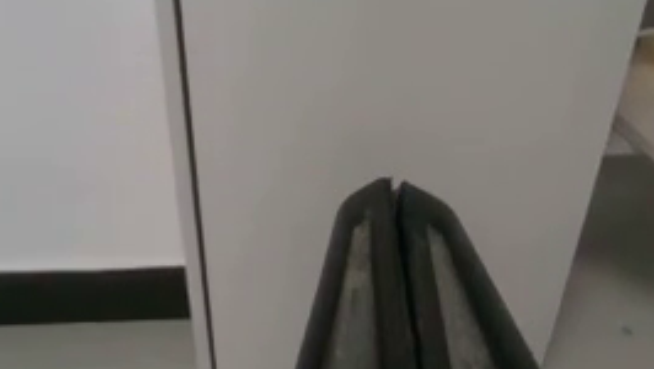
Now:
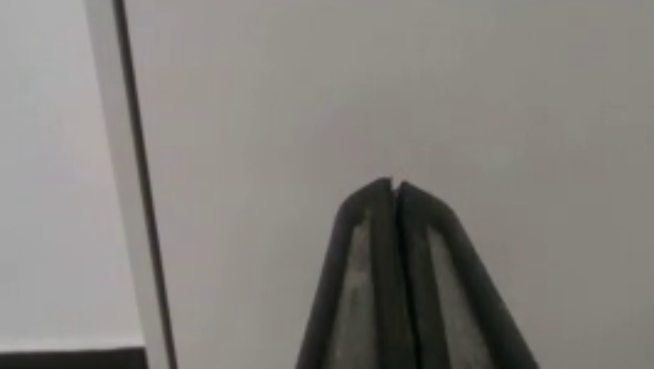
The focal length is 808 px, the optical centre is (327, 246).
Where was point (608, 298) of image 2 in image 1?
[539, 169]
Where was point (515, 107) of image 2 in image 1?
[460, 8]
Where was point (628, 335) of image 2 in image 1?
[557, 202]
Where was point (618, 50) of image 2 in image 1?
out of view
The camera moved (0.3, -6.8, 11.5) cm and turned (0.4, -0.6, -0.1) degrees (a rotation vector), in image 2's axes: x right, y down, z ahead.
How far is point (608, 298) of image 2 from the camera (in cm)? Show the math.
In image 1: (539, 169)
Lens distortion: small
With the camera's turn undone = (539, 169) rotated by (-0.4, 0.6, 0.1) degrees = (548, 175)
Disparity in y = 175 − 298 = -123 px
Pixels from centre = 175 − 246 = -71 px
Depth = (focal length × move down − pixels from centre × move ahead) / disparity = (808 × (-6.8) − (-71) × 11.5) / (-123) = (-5494.4 − (-816.5)) / (-123) = -4677.9 / (-123) = 38.0 cm
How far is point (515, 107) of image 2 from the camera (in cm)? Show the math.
In image 1: (460, 8)
Lens distortion: small
With the camera's turn undone = (460, 8) rotated by (-0.4, 0.6, 0.1) degrees = (469, 14)
Disparity in y = 14 − 107 = -93 px
Pixels from centre = 14 − 246 = -232 px
Depth = (focal length × move down − pixels from centre × move ahead) / disparity = (808 × (-6.8) − (-232) × 11.5) / (-93) = (-5494.4 − (-2668)) / (-93) = -2826.4 / (-93) = 30.4 cm
